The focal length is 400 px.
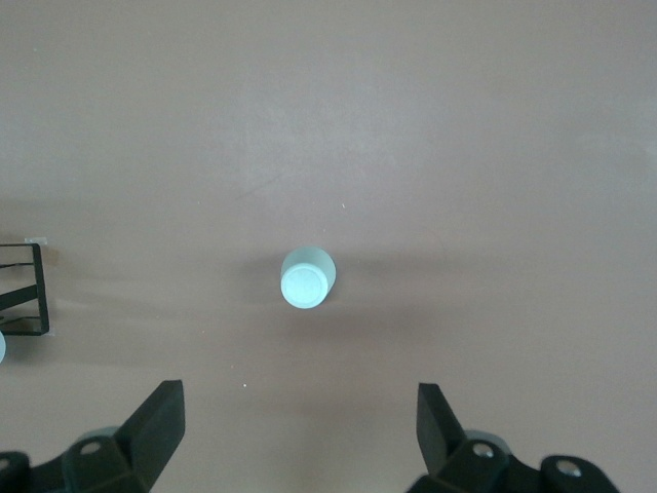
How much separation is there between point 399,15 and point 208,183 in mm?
334

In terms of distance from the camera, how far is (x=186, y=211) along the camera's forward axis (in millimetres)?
548

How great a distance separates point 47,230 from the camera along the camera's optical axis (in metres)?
0.552

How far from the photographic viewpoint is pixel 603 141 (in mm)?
532

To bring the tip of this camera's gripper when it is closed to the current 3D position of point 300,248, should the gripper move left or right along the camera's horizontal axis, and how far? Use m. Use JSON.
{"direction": "left", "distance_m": 0.032}

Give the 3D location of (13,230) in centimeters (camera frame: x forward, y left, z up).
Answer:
(55.3, 44.6, 2.5)

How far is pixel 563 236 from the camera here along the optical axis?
551 millimetres

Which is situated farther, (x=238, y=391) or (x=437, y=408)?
(x=238, y=391)

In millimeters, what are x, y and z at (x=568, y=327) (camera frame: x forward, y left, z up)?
(570, -343, -114)

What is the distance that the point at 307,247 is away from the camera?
552 millimetres

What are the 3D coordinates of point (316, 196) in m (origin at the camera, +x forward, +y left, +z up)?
(0.544, 0.020, 0.070)

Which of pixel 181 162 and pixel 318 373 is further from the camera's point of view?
pixel 318 373

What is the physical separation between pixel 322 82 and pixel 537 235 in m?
0.361

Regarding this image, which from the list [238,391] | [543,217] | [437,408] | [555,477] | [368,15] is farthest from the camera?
[238,391]

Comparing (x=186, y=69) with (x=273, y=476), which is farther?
(x=273, y=476)

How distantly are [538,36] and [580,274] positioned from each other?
328mm

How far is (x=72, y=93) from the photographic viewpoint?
52.6 cm

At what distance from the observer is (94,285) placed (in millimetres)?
564

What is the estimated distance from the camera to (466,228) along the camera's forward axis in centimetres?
55.0

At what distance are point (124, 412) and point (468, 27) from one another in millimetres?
729

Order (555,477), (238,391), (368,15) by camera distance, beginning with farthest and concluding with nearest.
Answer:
1. (238,391)
2. (368,15)
3. (555,477)

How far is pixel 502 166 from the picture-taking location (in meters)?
0.538

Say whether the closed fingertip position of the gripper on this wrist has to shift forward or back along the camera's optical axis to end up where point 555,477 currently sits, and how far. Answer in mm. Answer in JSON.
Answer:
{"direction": "back", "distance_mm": 70}

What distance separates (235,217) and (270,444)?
34.6 cm

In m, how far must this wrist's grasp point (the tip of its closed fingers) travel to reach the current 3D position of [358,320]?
0.411

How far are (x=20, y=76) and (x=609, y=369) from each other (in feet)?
3.013

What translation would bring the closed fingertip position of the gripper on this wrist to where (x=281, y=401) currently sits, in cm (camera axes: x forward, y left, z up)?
(42.5, 6.2, -16.7)
